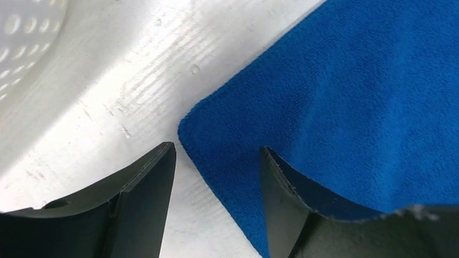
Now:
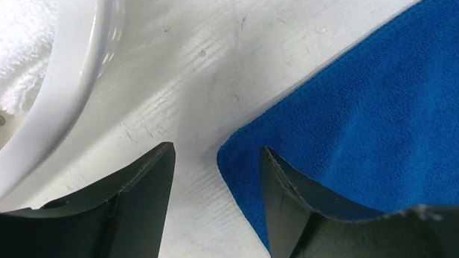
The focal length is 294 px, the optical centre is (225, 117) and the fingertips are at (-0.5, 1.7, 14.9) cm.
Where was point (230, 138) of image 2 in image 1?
[191, 111]
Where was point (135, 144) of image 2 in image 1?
[95, 124]
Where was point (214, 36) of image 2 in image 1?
[169, 3]
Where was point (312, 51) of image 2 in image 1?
[274, 14]
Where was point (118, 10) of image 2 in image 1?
out of view
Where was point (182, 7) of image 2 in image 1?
out of view
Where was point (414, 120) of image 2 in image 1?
[385, 83]
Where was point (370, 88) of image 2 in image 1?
[337, 51]
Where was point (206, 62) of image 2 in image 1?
[163, 32]
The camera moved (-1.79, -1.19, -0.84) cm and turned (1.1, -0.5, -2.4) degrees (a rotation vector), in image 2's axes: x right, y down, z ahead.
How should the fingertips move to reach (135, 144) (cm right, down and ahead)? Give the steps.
In image 1: (95, 124)
Lens distortion: small
Without the rotation = (95, 124) rotated by (-1.1, 0.5, 2.4) degrees = (98, 124)
Shift in x = 98 - 135 = -37 px
Pixels from centre = 98 - 225 = -127 px
Depth = (focal length * move right - pixels from centre * move ahead) / shift = (294 * (-1.79) - (-127) * (-0.84)) / (-37) = (-526.26 - 106.68) / (-37) = -632.94 / (-37) = 17.1 cm
Right of the camera = (x - centre x) * depth / focal length = (135 - 225) * 17.1 / 294 = -5.2 cm
Down from the camera = (y - centre y) * depth / focal length = (144 - 117) * 17.1 / 294 = 1.6 cm
From the fingertips = (right, down, depth) - fingertips = (-5.2, 1.6, 17.1) - (-0.5, 1.7, 14.9) = (-4.7, -0.1, 2.2) cm
Between the fingers? maybe
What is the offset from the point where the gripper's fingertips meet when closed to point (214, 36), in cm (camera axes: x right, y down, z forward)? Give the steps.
In image 1: (169, 3)
Lens distortion: small
Without the rotation = (169, 3) rotated by (-1.1, 0.5, 2.4) degrees = (177, 7)
Shift in x = 177 - 214 = -37 px
Pixels from centre = 177 - 225 = -48 px
Depth = (focal length * move right - pixels from centre * move ahead) / shift = (294 * (-1.79) - (-48) * (-0.84)) / (-37) = (-526.26 - 40.32) / (-37) = -566.58 / (-37) = 15.3 cm
Right of the camera = (x - centre x) * depth / focal length = (214 - 225) * 15.3 / 294 = -0.6 cm
Down from the camera = (y - centre y) * depth / focal length = (36 - 117) * 15.3 / 294 = -4.2 cm
From the fingertips = (right, down, depth) - fingertips = (-0.6, -4.2, 15.3) - (-0.5, 1.7, 14.9) = (-0.1, -5.9, 0.4) cm
Between the fingers? no
